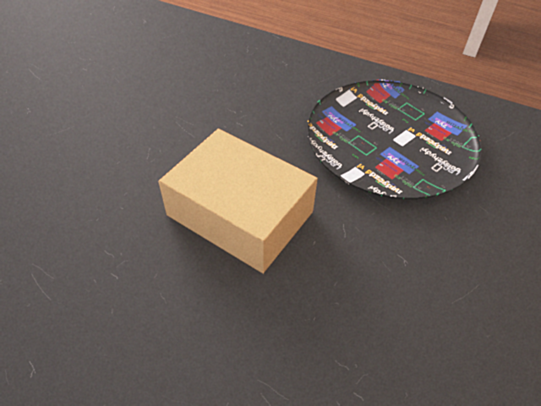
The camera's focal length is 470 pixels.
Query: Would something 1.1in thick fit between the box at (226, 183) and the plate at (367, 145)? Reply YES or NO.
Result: YES
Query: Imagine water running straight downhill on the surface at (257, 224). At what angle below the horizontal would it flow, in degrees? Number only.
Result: 0
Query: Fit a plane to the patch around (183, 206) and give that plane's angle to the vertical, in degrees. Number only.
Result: 0
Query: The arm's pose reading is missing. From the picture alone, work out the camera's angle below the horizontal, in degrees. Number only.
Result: 51
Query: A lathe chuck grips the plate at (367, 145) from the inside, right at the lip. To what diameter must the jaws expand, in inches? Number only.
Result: 8.2
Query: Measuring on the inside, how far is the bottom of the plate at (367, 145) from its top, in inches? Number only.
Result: 0.5
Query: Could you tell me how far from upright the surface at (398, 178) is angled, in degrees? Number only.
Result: 90
